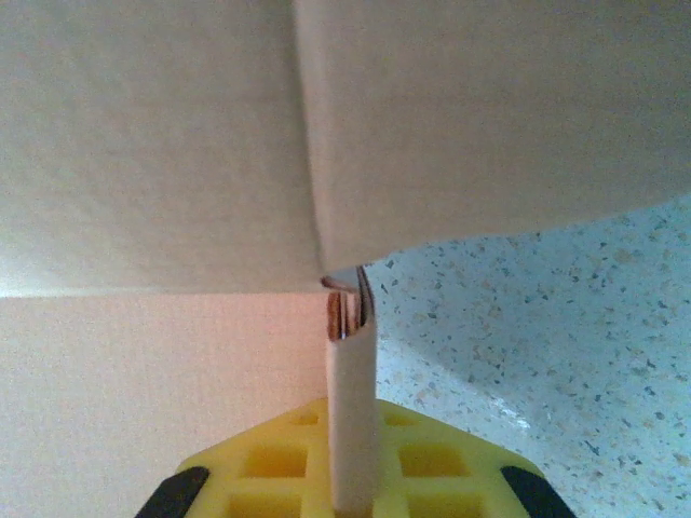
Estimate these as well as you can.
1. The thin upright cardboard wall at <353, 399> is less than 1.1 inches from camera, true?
No.
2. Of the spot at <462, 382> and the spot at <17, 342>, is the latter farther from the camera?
No.
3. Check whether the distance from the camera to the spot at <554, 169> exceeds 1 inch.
Yes.
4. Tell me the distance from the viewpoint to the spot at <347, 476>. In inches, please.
2.2 inches from the camera.
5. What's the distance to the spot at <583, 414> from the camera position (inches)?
5.3 inches or so.
